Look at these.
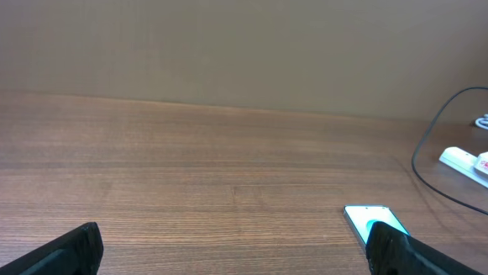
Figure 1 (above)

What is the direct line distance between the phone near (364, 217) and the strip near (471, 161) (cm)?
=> 30.4cm
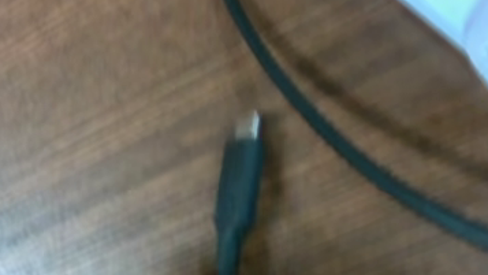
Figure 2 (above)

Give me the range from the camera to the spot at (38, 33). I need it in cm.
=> 14.4cm
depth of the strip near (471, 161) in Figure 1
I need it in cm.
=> 50.7cm
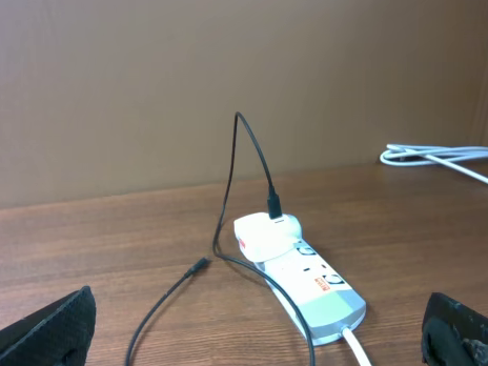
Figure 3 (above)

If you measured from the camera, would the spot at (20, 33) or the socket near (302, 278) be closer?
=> the socket near (302, 278)
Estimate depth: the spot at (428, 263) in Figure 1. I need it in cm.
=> 6.8cm
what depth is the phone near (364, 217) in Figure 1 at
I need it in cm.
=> 36.2cm
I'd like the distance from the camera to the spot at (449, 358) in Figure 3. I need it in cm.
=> 8.1cm
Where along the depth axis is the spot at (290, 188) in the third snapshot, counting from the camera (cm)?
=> 58.5cm
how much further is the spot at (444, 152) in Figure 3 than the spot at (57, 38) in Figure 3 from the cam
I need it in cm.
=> 8.8cm
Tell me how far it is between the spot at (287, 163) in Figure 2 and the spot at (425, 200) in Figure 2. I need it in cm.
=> 3.5cm
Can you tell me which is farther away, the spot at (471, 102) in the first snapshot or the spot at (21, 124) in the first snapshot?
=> the spot at (471, 102) in the first snapshot
